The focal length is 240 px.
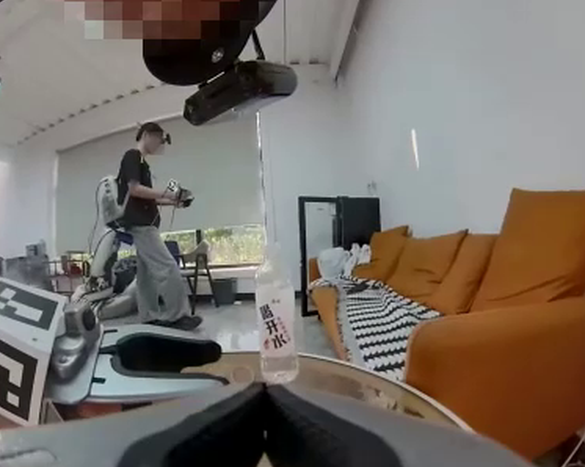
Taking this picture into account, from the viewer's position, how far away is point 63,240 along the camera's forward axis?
10.360 feet

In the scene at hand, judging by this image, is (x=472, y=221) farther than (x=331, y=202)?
No

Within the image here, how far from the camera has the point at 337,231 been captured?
2260mm

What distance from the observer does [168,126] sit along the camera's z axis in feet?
10.750

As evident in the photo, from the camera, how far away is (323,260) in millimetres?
2019

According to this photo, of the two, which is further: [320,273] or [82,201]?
[82,201]

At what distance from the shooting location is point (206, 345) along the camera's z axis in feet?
0.664

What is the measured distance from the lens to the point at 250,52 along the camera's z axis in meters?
2.669

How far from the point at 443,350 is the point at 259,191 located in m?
3.125

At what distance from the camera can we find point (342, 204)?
227.5 centimetres

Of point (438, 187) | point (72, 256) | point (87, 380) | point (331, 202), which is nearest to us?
point (87, 380)

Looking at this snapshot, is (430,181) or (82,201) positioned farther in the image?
(82,201)

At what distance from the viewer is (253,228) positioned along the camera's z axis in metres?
3.247

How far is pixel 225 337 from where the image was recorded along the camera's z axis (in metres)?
1.856

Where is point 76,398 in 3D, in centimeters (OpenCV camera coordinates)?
(-13.0, 9.8, 8.5)

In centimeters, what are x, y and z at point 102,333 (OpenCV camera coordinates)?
(-16.7, 8.5, 15.6)

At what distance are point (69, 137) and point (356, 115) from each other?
184.98 inches

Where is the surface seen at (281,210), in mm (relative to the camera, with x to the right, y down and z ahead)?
(-139, -298, 3066)

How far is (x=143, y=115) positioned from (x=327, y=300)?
380.3cm

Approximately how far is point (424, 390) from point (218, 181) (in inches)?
132.56

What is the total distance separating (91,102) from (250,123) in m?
2.616

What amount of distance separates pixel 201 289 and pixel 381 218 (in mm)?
2388

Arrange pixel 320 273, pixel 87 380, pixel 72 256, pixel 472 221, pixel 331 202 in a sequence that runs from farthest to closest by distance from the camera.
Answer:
1. pixel 72 256
2. pixel 331 202
3. pixel 320 273
4. pixel 472 221
5. pixel 87 380
